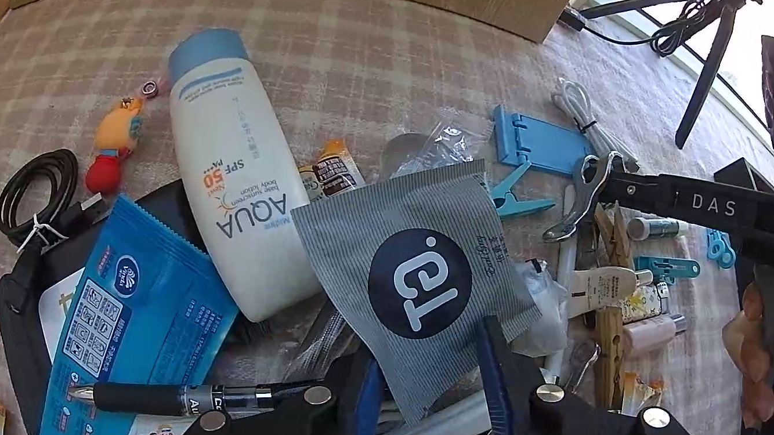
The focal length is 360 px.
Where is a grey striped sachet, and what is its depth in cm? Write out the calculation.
Location: (418, 269)
Opposite edges: (384, 181), (458, 379)
Apparent size = sqrt((458 - 384)**2 + (379 - 181)**2) = 211 px
Physical size ~ 7.0 cm
Distance = focal length * physical size / apparent size = 360 * 7.0 / 211 = 11.9 cm
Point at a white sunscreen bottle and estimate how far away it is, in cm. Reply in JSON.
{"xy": [231, 188], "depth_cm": 11.2}
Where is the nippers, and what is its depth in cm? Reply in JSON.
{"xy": [575, 210], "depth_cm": 19.3}
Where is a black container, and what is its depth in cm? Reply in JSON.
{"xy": [735, 174], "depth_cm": 28.6}
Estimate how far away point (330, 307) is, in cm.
13.1
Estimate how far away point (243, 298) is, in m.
0.11
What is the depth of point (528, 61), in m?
0.24
